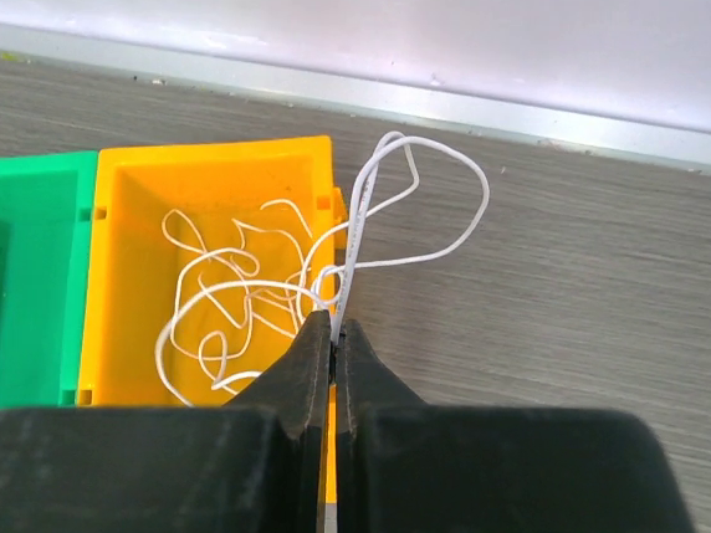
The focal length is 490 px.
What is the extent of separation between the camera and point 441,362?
285 millimetres

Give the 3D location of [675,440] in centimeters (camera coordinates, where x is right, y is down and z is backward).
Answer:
(17.4, 9.5, -26.7)

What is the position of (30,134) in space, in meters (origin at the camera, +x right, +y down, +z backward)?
(-0.232, -0.094, -0.338)

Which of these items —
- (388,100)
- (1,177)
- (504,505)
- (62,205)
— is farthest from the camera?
(388,100)

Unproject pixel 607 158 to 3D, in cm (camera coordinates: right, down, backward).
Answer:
(15.5, -6.7, -30.3)

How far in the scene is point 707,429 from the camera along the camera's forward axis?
0.267 metres

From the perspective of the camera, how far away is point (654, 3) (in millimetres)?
236

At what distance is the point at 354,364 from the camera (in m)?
0.102

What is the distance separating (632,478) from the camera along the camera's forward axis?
1.26 inches

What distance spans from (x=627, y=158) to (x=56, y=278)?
14.74 inches

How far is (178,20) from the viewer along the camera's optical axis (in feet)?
1.089

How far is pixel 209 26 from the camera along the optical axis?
33.3 centimetres

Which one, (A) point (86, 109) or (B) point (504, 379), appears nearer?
(B) point (504, 379)

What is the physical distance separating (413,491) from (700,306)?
0.316 meters

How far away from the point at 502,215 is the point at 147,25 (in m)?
0.283

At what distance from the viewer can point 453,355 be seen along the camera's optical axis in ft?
0.935

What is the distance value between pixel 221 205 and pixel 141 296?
7.3cm

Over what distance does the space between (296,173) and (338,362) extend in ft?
0.553

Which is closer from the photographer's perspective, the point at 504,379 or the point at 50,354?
the point at 504,379

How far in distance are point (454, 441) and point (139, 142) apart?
348mm

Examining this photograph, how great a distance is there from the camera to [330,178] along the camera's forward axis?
23.7 centimetres

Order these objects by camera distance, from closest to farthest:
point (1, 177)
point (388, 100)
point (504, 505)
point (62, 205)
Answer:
point (504, 505) < point (1, 177) < point (62, 205) < point (388, 100)

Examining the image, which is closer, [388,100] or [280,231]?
[280,231]
